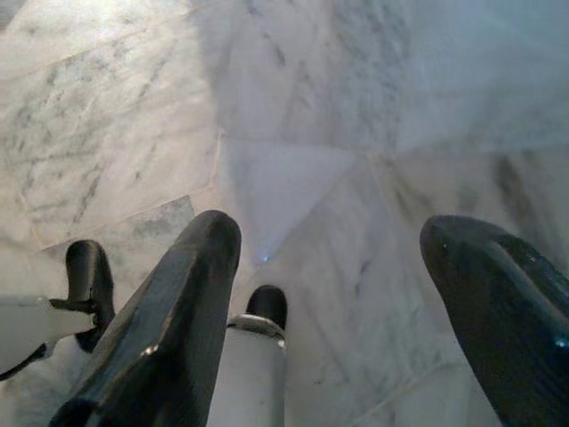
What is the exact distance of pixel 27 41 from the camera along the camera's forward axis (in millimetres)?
655

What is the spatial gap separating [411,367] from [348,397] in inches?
4.80

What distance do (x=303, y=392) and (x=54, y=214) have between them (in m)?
0.544

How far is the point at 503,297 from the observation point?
2.56 inches

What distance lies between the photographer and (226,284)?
3.35 inches

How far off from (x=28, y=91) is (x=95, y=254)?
33.0 cm

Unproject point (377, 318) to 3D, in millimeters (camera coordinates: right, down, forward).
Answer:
(162, 189, 627)

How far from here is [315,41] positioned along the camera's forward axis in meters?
0.647

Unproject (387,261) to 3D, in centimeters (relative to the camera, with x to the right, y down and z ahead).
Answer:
(18.0, 8.8, 63.0)

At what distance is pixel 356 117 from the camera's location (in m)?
0.638

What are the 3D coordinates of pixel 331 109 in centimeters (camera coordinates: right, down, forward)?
(8.3, -18.0, 64.0)

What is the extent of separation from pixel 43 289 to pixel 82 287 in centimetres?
11.2

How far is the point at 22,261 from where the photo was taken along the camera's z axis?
2.091 feet

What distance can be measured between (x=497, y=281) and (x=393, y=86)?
63.8cm

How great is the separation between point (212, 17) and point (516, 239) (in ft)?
2.316

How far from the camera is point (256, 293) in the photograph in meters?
0.619

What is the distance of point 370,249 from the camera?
63.0 cm

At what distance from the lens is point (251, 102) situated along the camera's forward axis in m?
0.645
